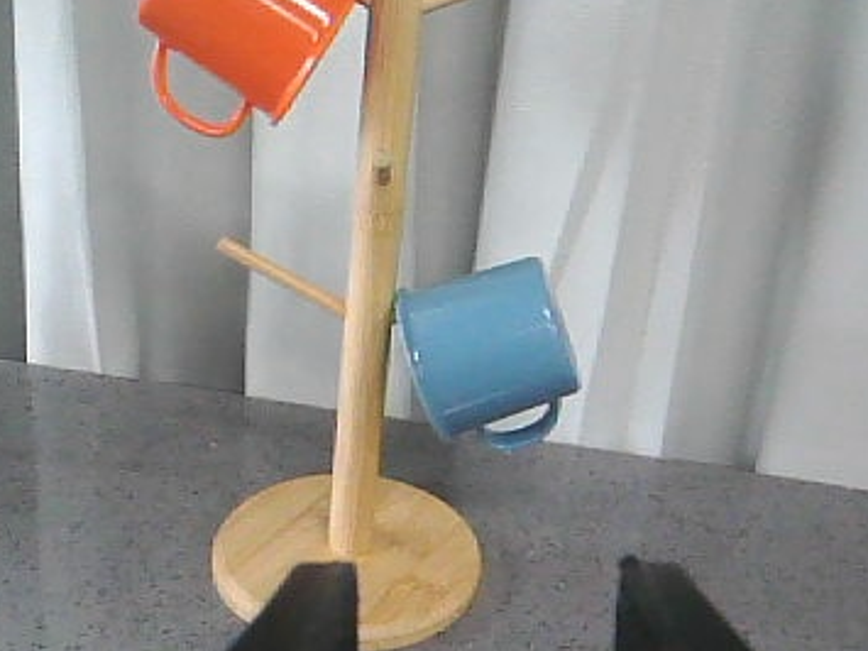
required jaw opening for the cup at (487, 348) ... 72 mm
